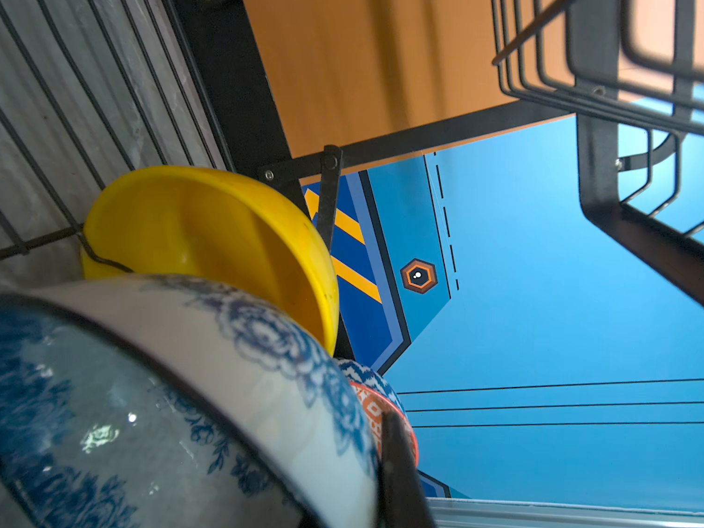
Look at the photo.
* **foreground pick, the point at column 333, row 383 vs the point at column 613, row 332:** point at column 333, row 383
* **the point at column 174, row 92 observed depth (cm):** 20
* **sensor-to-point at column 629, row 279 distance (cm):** 33
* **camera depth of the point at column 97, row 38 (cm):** 17
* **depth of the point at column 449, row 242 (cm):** 36
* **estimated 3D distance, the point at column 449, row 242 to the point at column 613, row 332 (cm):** 23
